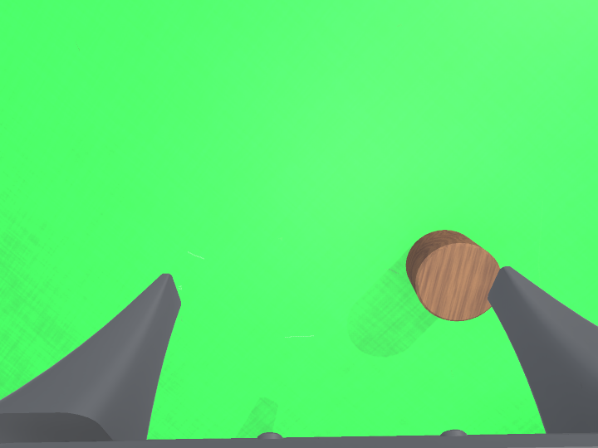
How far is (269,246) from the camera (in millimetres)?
211

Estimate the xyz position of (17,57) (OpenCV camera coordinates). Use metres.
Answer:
(-0.158, -0.094, 0.204)

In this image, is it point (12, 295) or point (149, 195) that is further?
point (12, 295)

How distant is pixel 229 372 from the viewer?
23.1cm

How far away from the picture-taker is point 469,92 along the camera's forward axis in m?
0.181

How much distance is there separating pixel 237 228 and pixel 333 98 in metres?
0.089

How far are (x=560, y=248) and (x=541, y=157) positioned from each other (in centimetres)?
5.0

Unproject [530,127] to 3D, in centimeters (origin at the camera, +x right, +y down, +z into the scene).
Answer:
(11.6, -4.8, 18.2)

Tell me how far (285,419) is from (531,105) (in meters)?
0.229

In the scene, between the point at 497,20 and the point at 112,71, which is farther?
the point at 112,71

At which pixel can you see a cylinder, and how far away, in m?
(451, 275), 0.172 m

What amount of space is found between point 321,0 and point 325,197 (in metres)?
0.098

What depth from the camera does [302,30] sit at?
18.4cm

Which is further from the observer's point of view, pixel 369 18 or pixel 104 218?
pixel 104 218

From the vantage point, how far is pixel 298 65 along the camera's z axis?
18.8cm

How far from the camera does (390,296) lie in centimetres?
20.8

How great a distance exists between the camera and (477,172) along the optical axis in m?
0.189

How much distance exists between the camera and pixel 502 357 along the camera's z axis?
20.9 centimetres
